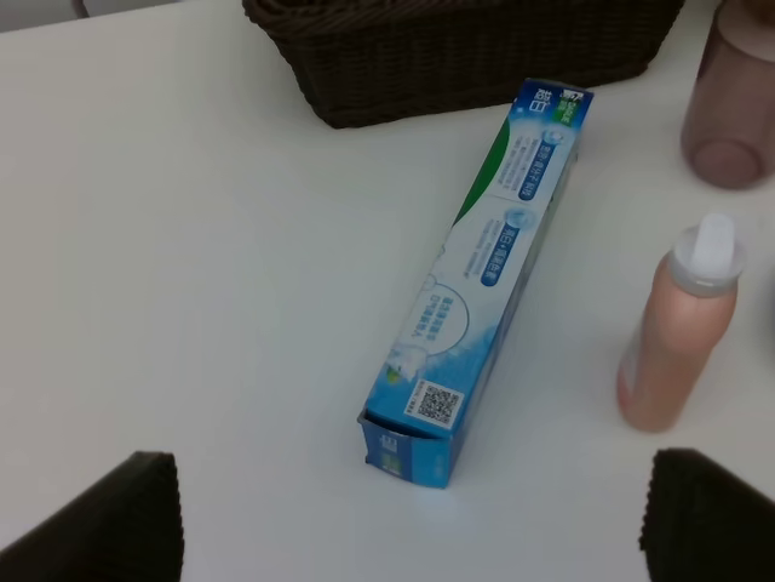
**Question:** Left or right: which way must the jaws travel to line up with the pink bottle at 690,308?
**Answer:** right

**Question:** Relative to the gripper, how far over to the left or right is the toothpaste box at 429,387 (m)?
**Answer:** right 0.012m

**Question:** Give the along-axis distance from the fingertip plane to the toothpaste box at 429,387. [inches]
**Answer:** 6.9in

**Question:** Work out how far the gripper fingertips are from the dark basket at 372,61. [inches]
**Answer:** 14.5in

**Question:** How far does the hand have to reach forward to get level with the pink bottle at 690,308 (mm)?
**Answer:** 164mm

